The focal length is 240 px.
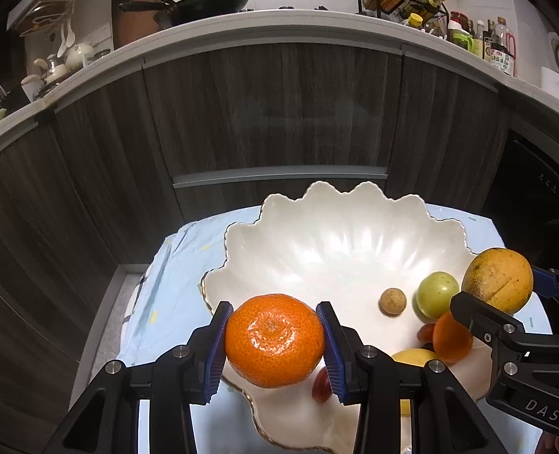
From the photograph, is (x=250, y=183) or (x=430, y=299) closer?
(x=430, y=299)

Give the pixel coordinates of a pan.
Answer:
(208, 1)

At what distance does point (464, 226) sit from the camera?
12.02 inches

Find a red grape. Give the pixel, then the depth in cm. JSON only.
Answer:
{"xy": [320, 385], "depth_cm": 14.8}

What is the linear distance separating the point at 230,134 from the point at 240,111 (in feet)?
0.20

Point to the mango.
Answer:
(498, 280)

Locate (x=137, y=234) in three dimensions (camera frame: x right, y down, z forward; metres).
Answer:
(-0.485, 0.017, 0.704)

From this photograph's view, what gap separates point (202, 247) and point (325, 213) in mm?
160

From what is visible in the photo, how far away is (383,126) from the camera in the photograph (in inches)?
19.81

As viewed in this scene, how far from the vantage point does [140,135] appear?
49.3 cm

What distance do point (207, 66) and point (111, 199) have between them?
1.623ft

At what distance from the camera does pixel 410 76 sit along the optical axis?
40.8 centimetres

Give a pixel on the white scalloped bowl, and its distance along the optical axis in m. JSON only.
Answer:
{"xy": [338, 232], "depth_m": 0.274}

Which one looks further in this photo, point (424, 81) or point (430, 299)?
point (424, 81)

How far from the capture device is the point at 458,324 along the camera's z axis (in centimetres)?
13.7

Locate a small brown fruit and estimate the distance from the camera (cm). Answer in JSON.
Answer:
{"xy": [392, 301], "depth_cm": 19.8}

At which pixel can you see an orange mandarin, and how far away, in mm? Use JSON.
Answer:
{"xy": [274, 340], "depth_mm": 83}

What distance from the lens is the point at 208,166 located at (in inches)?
22.54

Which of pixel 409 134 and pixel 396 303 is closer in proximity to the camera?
pixel 396 303

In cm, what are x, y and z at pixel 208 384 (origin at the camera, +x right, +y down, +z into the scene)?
(-2.3, 5.0, 6.1)

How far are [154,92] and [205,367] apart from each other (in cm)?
57.9

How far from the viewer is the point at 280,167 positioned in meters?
0.58

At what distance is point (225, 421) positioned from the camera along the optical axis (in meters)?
0.14
